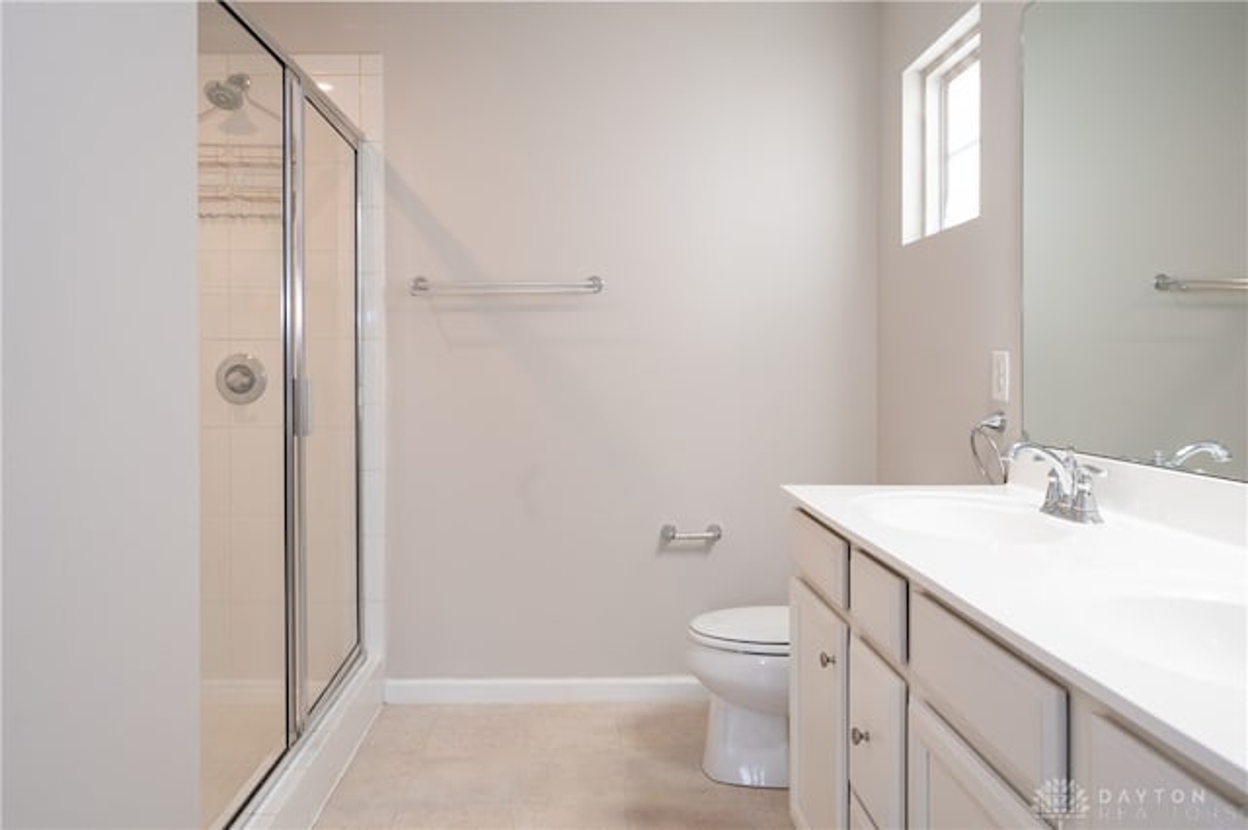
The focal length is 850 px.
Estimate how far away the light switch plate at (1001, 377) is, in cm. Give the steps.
Opposite edges: (1001, 350), (1001, 404)
Physical span ~ 12.8 cm
Span in the image = 404 - 350 = 54 px
Distance from the camera = focal length * physical span / span in the image = 850 * 12.8 / 54 = 201.5 cm
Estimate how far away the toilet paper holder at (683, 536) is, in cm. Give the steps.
Opposite edges: (659, 534), (723, 534)
Physical span ~ 21.2 cm
Span in the image = 723 - 659 = 64 px
Distance from the camera = focal length * physical span / span in the image = 850 * 21.2 / 64 = 281.6 cm
